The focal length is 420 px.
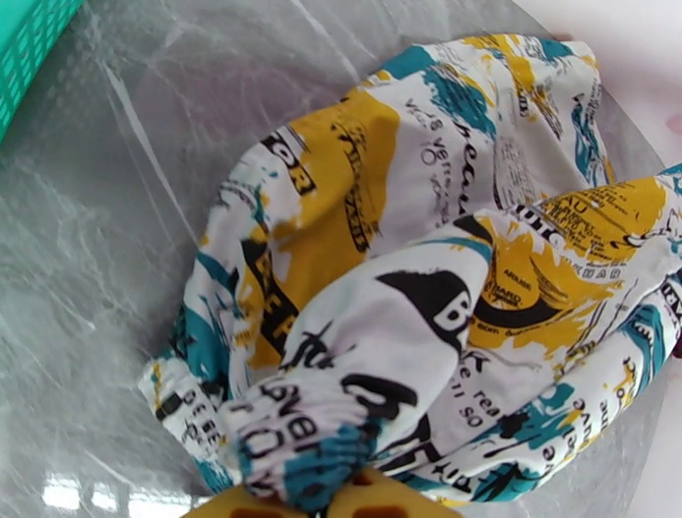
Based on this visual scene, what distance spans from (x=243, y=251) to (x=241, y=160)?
47 mm

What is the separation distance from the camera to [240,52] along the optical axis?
0.199 meters

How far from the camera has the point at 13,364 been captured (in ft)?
0.473

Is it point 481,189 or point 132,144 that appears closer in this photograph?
point 132,144

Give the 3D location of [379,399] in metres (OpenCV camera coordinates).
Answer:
(0.008, 0.027, 0.076)

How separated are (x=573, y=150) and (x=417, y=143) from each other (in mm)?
217

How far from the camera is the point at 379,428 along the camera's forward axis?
73 millimetres

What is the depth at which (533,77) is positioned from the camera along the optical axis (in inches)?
11.96

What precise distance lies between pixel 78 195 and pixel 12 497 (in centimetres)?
17.1

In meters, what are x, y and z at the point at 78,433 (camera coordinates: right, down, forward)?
(-0.129, 0.086, 0.158)

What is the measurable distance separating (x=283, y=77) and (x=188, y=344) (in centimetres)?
14.8

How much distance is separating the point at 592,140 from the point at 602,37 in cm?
11.8

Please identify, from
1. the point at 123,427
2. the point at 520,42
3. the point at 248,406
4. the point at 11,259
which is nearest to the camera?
the point at 248,406

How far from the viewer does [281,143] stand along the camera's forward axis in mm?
192

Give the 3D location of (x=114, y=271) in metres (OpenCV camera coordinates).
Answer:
(-0.105, 0.005, 0.171)

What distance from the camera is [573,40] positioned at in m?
0.340

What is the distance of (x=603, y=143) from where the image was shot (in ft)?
1.239

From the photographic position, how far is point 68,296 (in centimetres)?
16.0

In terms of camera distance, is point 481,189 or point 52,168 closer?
point 52,168

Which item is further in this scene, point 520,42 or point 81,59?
point 520,42

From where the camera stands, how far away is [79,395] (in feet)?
0.526

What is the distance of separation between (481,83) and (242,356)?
225 mm

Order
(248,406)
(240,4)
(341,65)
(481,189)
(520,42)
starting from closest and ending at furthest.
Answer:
(248,406), (240,4), (341,65), (481,189), (520,42)
